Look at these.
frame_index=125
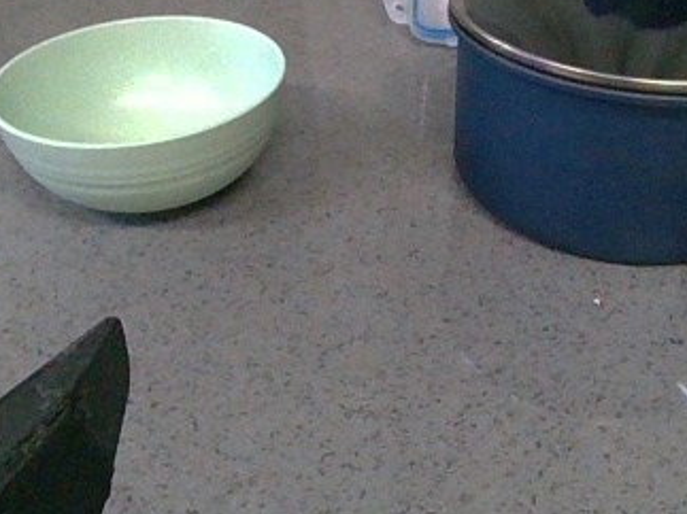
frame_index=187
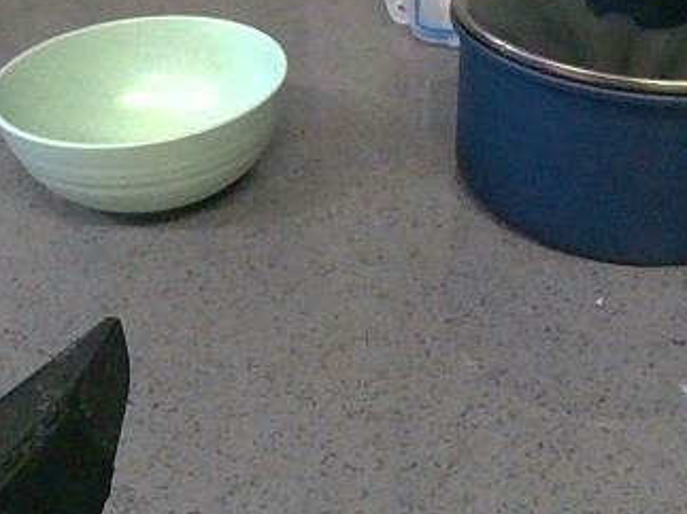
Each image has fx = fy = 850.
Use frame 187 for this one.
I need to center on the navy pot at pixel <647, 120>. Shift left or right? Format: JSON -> {"answer": "right"}
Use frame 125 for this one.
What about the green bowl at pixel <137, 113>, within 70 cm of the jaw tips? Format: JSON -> {"answer": true}
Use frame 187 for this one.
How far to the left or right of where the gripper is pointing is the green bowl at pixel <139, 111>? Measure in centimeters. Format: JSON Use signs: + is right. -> {"right_cm": -14.2}
